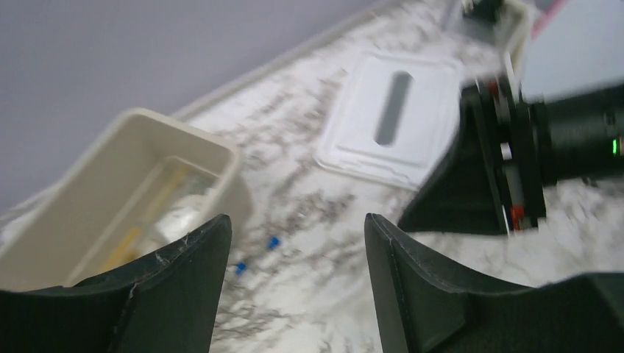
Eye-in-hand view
Output the position of the white lid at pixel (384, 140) minus the position of the fingertips, along camera axes x right, y down, z forward, in centimetres.
Answer:
(12.3, -8.6, 38.1)
